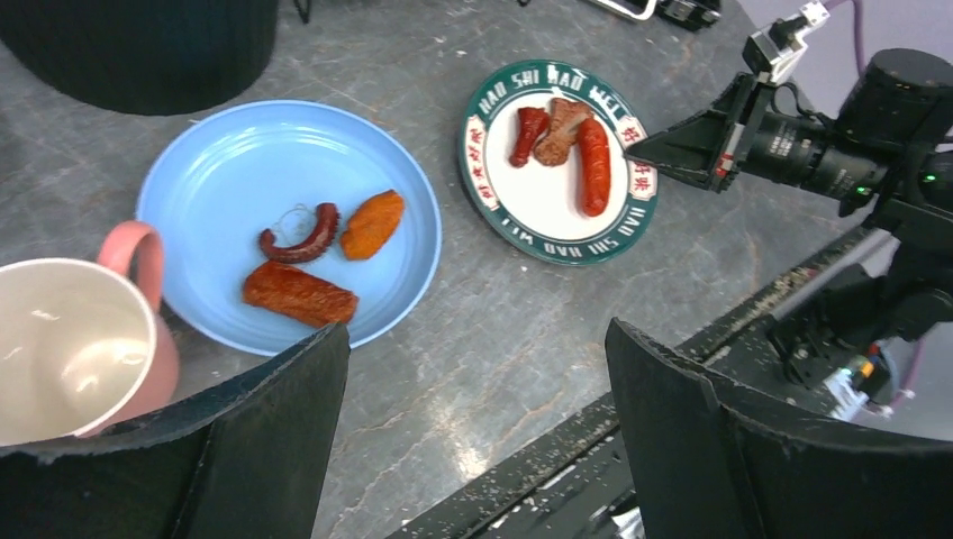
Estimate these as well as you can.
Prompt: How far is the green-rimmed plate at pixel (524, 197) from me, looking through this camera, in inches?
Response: 17.2

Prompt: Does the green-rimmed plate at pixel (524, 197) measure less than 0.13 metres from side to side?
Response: No.

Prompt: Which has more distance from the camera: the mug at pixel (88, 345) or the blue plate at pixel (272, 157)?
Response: blue plate

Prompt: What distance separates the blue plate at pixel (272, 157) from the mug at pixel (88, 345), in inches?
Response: 6.8

